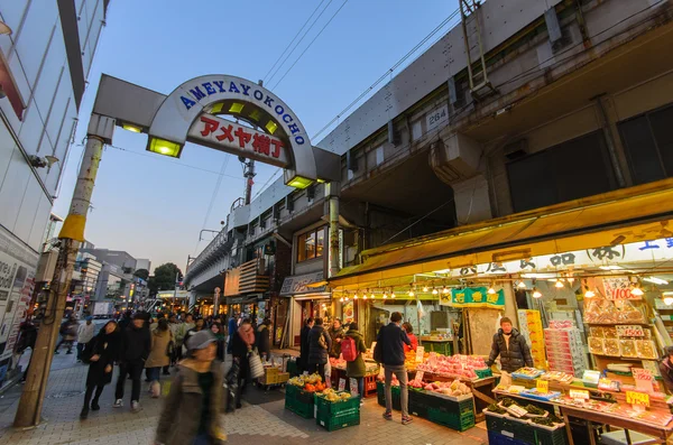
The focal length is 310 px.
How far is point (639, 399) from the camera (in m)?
4.96
